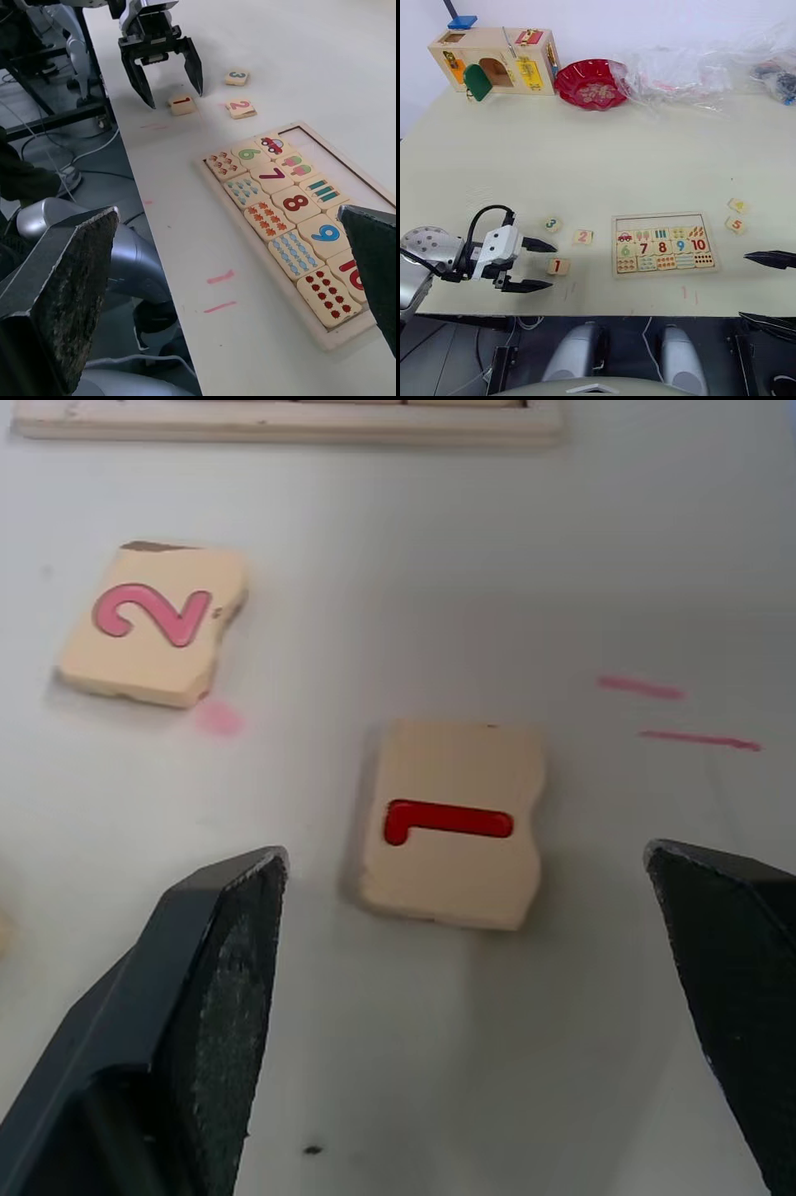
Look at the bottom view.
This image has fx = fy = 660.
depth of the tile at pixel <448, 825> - 10.8 centimetres.
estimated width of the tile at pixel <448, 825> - 2.7 centimetres.
